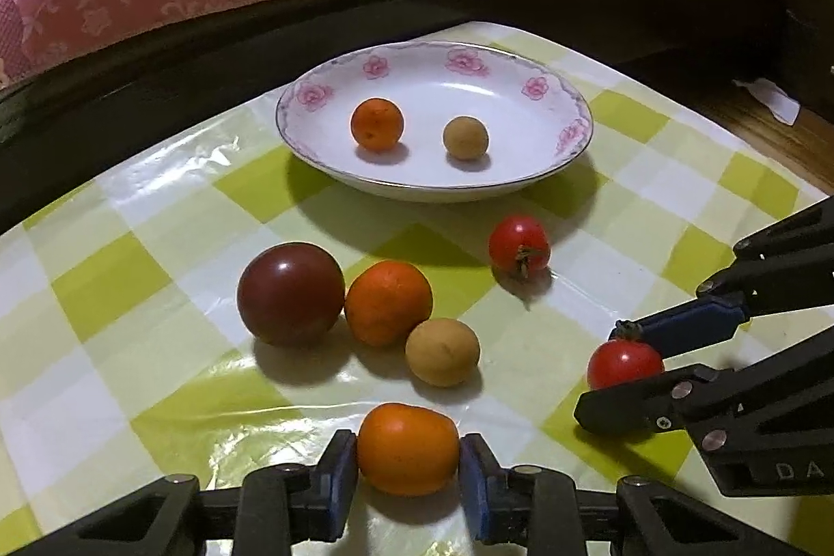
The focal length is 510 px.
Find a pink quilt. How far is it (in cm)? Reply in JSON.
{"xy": [30, 0], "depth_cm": 19.6}
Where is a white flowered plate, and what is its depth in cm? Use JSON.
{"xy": [539, 123], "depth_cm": 28.9}
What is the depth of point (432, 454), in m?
0.143
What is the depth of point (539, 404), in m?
0.186
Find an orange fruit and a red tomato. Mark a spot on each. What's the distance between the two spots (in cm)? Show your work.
Orange fruit: pixel (406, 447), depth ≈ 14.2 cm
Red tomato: pixel (520, 250), depth ≈ 21.0 cm
Difference across the image ≈ 8.2 cm
Depth difference = 21.0 - 14.2 = 6.8 cm
Distance = √(difference across the image² + depth difference²) = √(8.2² + 6.8²) = 10.7 cm
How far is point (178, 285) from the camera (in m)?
0.223
